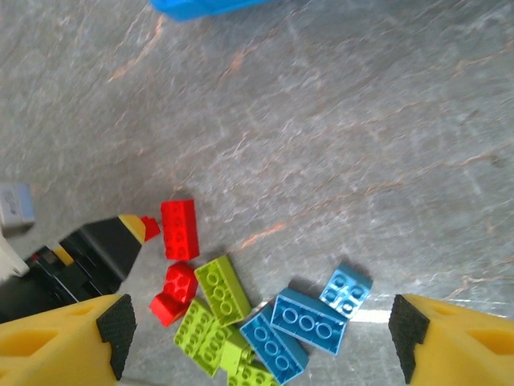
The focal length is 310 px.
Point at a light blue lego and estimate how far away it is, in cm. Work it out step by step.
Location: (347, 289)
Opposite edges: (336, 309), (357, 273)
Span in the image = sqrt((357 - 336)^2 + (309 - 273)^2) = 42 px
Real span: about 3.5 cm
Distance from the camera = focal length * real span / span in the image = 310 * 3.5 / 42 = 25.8 cm
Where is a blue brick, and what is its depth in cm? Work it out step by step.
Location: (283, 355)
Opposite edges: (260, 357), (289, 335)
Span in the image = sqrt((289 - 260)^2 + (357 - 335)^2) = 36 px
Real span: about 3.6 cm
Distance from the camera = focal length * real span / span in the image = 310 * 3.6 / 36 = 31.0 cm
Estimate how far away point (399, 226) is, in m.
0.26
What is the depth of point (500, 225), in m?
0.23
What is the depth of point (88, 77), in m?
0.41
